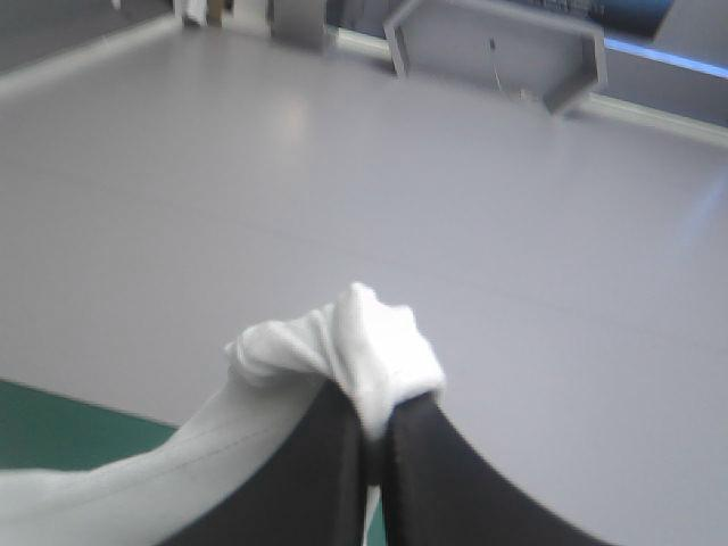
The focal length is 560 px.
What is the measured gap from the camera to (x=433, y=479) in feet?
0.241

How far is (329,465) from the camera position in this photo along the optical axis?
7.7cm

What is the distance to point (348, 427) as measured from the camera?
0.089 meters

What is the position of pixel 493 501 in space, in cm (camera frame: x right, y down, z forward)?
(1.6, 3.1, 6.8)

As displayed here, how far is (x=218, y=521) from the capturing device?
64 mm

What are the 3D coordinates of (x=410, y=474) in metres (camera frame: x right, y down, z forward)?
(0.006, 0.030, 0.075)

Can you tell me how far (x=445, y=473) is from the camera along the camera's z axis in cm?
7.5

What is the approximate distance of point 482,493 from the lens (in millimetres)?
71

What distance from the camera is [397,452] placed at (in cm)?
8.2

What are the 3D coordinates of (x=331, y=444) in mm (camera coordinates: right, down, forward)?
(-5, 29, 83)

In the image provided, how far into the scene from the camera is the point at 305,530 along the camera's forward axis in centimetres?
6.1

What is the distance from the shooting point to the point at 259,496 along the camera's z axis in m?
0.070
